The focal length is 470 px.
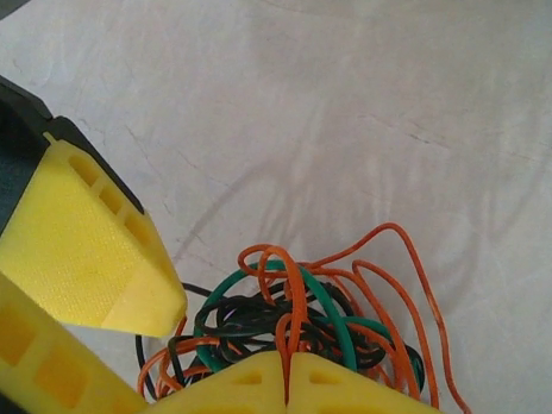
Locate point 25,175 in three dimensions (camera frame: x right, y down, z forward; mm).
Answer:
(-67, -8, 124)

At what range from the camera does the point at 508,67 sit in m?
0.167

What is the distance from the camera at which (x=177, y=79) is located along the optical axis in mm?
247

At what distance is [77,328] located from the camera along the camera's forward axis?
216 millimetres

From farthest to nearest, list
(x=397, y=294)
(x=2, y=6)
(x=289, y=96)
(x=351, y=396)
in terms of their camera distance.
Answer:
1. (x=289, y=96)
2. (x=397, y=294)
3. (x=2, y=6)
4. (x=351, y=396)

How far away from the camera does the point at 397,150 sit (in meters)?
0.176

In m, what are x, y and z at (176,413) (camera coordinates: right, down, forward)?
(-0.015, 0.030, 0.069)

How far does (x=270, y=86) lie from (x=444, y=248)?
0.358 feet

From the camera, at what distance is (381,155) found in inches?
7.01

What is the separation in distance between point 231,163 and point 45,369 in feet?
0.459

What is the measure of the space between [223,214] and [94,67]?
5.94 inches

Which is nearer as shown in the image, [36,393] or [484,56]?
[36,393]

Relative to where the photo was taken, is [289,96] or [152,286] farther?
[289,96]

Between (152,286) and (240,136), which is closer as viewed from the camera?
(152,286)

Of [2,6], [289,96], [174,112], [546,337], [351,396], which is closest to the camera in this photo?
[351,396]

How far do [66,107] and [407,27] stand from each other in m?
0.205

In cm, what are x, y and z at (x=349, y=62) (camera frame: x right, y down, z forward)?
(3.2, -6.2, 20.0)

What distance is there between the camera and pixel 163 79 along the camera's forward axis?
25.2cm

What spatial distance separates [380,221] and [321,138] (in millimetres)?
45

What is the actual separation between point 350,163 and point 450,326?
0.231ft

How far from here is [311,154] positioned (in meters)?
0.192

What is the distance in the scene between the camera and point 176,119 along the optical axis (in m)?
0.236

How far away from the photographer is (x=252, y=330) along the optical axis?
0.126 m
